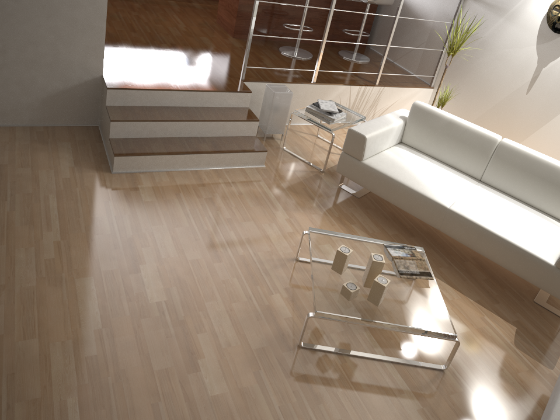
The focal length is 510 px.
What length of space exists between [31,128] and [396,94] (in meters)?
3.54

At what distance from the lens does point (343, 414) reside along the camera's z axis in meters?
2.49

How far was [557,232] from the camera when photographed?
348 centimetres

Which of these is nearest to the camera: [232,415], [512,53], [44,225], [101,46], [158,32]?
[232,415]

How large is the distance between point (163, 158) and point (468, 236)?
7.21ft

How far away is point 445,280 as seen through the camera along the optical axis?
11.4 ft

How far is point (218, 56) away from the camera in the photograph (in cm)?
490

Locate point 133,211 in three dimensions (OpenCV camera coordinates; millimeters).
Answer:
(-956, 5, 3363)

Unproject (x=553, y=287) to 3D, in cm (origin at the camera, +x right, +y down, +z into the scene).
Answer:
(165, 45, 322)

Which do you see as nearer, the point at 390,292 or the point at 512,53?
the point at 390,292

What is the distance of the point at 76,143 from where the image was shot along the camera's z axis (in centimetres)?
389

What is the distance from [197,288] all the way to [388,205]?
1.83 m

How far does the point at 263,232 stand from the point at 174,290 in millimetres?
809

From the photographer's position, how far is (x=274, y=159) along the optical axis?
4.34 m

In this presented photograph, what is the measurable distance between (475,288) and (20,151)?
328cm

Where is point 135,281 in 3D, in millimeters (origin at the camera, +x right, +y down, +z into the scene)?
(-790, 382, 2871)

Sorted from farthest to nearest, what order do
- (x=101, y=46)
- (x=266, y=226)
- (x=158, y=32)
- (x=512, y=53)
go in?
1. (x=158, y=32)
2. (x=512, y=53)
3. (x=101, y=46)
4. (x=266, y=226)

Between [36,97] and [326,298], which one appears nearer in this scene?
[326,298]

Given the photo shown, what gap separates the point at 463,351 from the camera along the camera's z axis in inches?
117

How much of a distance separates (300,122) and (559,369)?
117 inches

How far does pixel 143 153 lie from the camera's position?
3.68 metres

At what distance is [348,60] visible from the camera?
18.8ft

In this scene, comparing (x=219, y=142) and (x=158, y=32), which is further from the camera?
(x=158, y=32)
